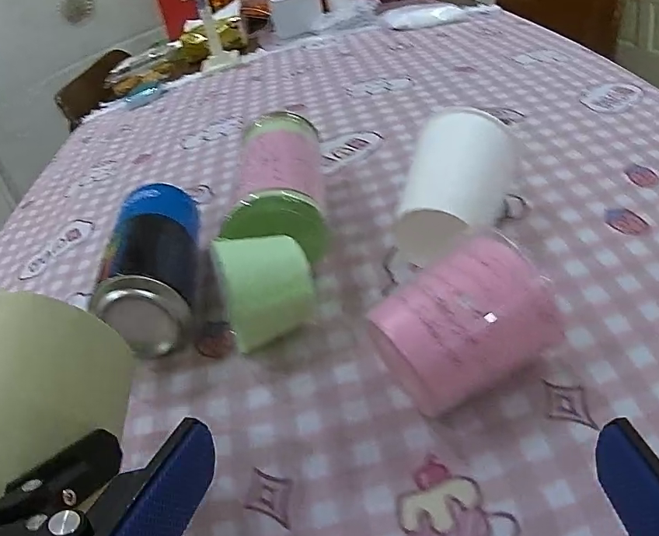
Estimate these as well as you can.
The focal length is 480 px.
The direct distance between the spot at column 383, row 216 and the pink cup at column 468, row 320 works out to 17 cm.
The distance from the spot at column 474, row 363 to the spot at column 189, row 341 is 18 cm.
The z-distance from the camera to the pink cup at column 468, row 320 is 18 cm.
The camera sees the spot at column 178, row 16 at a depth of 105 cm.
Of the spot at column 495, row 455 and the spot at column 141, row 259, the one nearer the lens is the spot at column 495, row 455.
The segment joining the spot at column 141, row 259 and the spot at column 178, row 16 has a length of 105 cm.
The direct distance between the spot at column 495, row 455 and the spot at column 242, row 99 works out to 57 cm.
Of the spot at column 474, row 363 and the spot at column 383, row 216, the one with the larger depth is the spot at column 383, row 216.
